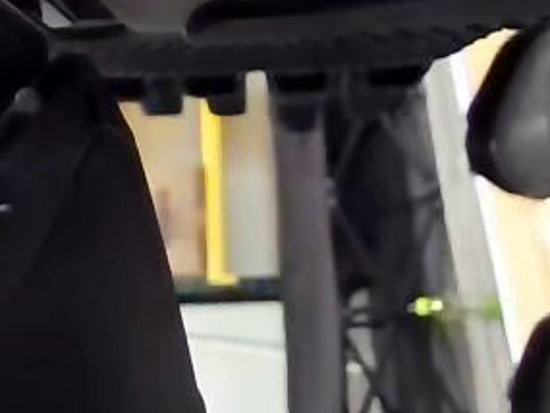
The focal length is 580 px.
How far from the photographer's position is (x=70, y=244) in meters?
0.067

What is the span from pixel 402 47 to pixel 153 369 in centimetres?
5.6

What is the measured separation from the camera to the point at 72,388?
2.71 inches

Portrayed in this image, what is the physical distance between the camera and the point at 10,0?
6.3 cm

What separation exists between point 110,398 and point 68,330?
0.012 m

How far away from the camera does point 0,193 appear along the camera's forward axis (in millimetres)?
59

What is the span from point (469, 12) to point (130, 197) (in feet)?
0.159

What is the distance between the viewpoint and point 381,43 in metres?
0.081

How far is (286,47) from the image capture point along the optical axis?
83 millimetres

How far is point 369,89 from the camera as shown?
10.0cm

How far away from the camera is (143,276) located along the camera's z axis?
79 mm

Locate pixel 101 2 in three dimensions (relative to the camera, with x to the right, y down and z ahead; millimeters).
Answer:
(-19, -23, 62)

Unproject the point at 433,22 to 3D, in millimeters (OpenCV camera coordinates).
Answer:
(19, -22, 73)

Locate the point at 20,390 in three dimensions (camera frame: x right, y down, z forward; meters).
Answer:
(-0.028, 0.021, 0.064)

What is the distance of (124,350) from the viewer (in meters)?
0.075
